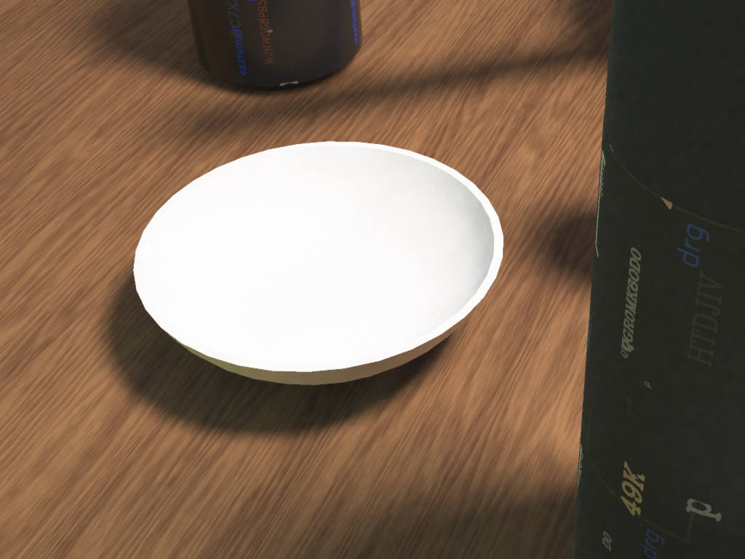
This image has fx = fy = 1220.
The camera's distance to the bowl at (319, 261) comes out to 453 mm.
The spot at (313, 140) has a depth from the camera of 525 mm.
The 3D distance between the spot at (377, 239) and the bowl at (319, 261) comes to 24 mm.
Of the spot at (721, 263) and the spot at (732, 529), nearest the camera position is the spot at (721, 263).
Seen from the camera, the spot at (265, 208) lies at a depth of 463 mm.
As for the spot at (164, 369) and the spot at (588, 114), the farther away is the spot at (588, 114).
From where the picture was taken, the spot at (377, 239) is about 458 mm away.
